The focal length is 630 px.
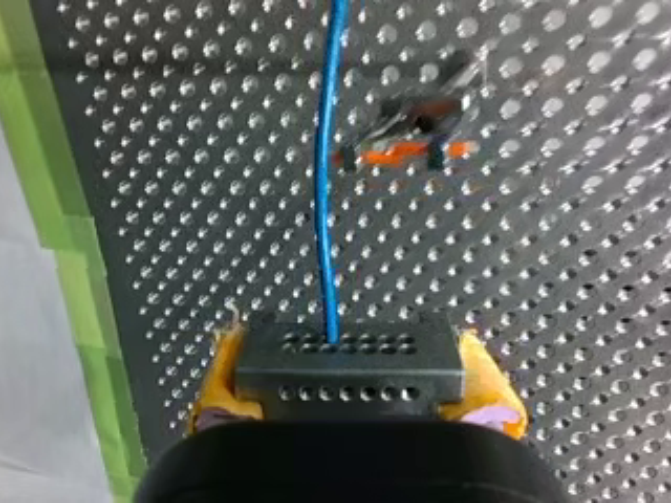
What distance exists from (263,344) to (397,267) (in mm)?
259

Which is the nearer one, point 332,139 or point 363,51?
point 363,51

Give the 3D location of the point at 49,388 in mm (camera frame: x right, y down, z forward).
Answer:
(-235, 113, 518)

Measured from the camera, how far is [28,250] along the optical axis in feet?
1.508

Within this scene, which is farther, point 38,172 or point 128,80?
point 38,172

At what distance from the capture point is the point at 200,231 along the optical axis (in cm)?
40.7

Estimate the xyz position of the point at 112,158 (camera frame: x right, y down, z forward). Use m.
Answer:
(-0.141, -0.059, 0.404)

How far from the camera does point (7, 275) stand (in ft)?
1.571

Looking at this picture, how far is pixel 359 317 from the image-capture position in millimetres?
394

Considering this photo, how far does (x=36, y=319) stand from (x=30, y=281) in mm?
34

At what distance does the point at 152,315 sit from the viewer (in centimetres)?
44.7

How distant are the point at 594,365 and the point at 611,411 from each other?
0.108 feet

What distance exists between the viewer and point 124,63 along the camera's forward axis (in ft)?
1.227

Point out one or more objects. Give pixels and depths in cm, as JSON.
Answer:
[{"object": "connector", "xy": [353, 384], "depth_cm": 11.0}]

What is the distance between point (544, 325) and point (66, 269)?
32.8 cm

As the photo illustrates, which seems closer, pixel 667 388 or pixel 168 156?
pixel 667 388

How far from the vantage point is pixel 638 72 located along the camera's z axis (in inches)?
11.62

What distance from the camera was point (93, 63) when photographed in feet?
1.248
